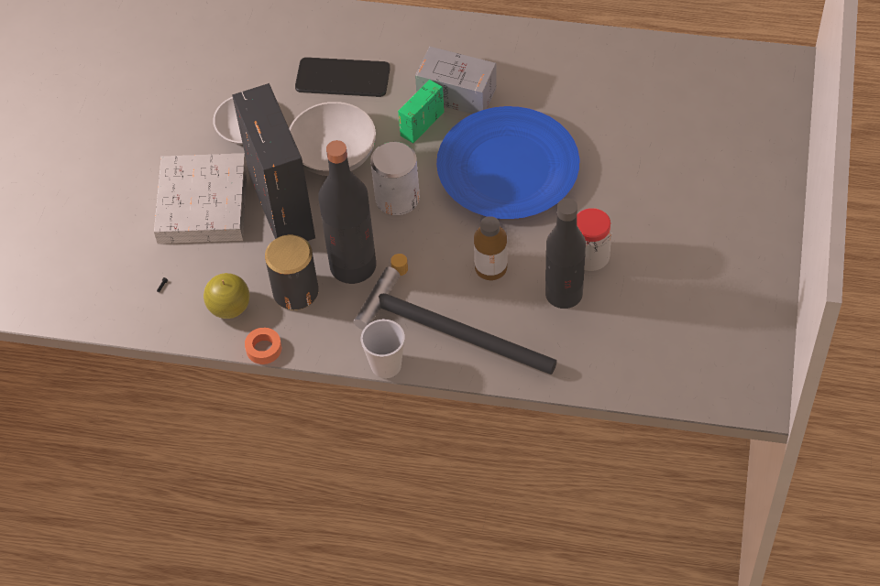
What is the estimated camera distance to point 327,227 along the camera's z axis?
2.627m

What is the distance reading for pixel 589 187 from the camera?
2826 mm

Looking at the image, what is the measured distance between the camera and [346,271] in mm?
2708

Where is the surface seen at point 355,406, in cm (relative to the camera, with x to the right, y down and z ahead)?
(-17.6, 23.5, 352.9)

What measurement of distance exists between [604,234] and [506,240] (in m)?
0.153

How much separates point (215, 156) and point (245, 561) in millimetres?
904

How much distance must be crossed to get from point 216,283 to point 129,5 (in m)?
0.700

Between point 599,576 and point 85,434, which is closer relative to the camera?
point 599,576

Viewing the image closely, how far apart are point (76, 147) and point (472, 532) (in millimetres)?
1090

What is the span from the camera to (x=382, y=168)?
107.27 inches

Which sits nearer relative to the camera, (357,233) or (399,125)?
(357,233)

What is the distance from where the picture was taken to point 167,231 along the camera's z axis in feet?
9.079

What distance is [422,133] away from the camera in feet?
9.507

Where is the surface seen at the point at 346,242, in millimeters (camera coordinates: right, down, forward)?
(-144, -79, 2640)

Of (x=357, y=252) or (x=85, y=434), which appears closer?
(x=357, y=252)

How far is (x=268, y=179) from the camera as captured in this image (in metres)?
2.624

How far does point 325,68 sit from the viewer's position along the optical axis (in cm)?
298.3
